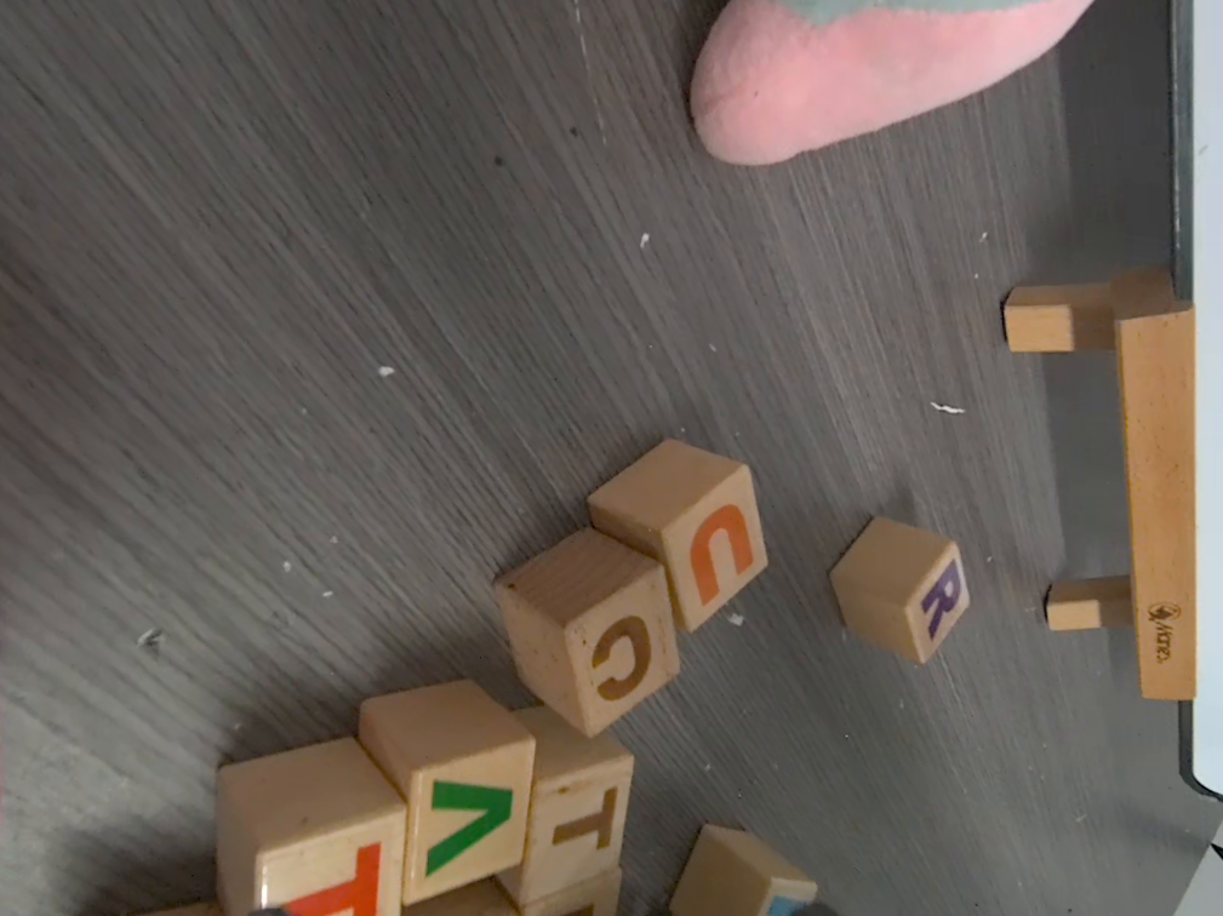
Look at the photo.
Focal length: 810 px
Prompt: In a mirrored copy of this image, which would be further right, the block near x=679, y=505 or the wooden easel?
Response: the block

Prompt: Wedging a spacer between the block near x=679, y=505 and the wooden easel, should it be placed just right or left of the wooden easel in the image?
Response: left

